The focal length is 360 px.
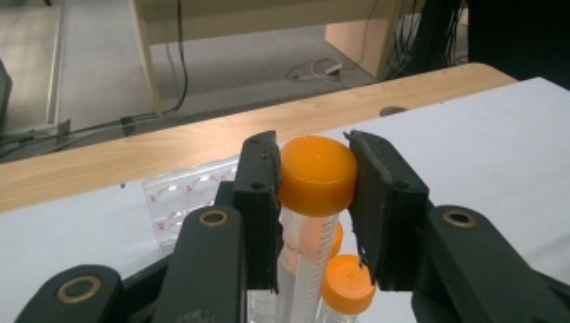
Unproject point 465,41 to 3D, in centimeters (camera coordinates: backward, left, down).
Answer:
(-152.5, -75.4, -50.4)

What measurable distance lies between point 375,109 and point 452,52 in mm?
1210

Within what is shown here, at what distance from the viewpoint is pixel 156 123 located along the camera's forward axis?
157.0 centimetres

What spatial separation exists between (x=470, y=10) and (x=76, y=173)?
4.790ft

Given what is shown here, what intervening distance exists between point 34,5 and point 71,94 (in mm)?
1542

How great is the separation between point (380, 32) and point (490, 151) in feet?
4.984

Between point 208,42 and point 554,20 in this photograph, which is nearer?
point 554,20

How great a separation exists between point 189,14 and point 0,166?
1149 millimetres

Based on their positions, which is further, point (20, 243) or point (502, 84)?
point (502, 84)

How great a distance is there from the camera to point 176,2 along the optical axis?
4.325ft

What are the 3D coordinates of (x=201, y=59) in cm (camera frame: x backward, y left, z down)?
(-206.9, 48.2, -58.7)

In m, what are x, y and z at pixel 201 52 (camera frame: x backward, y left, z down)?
(-2.133, 0.497, -0.645)

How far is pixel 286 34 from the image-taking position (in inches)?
94.24

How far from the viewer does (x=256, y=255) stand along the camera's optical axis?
80 millimetres

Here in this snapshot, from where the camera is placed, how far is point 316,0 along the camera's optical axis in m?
1.543

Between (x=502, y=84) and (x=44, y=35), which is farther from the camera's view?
(x=44, y=35)

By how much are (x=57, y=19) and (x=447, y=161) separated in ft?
9.510

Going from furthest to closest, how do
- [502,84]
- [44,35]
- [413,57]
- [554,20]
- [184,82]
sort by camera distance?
[44,35]
[184,82]
[413,57]
[554,20]
[502,84]

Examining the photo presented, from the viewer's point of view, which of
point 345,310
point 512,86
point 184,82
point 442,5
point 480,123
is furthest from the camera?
point 184,82

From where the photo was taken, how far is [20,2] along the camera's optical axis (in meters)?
2.691

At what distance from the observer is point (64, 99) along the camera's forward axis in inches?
65.89

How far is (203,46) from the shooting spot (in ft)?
7.228

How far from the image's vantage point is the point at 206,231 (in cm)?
6.8
